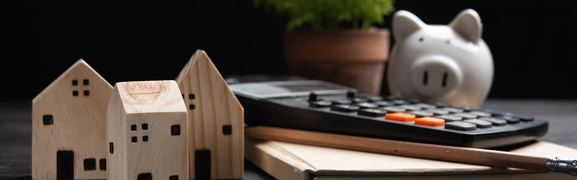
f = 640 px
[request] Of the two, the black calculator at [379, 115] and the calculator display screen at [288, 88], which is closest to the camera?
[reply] The black calculator.
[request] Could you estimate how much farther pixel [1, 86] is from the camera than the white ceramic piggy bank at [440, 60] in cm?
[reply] Just about 19.1 cm.
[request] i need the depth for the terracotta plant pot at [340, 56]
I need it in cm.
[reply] Depth: 54.6 cm.
